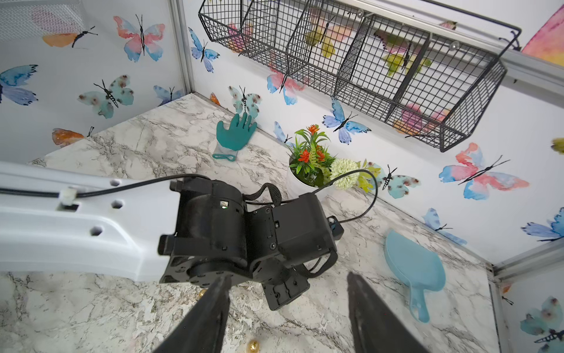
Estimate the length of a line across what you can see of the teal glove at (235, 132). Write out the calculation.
True size ≈ 15.2 cm
Edge pixels: (217, 140), (256, 123)
Size in pixels = √((256 - 217)² + (140 - 123)²) = 43 px
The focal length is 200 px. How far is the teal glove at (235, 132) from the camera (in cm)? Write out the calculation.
Distance = focal length · true size / size in pixels = 200 · 15.2 / 43 = 70.7 cm
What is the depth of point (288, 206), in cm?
20.4
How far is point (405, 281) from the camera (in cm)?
44.7
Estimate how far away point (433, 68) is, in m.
0.390
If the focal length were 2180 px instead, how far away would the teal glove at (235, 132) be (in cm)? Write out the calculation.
Distance = focal length · true size / size in pixels = 2180 · 15.2 / 43 = 770.6 cm
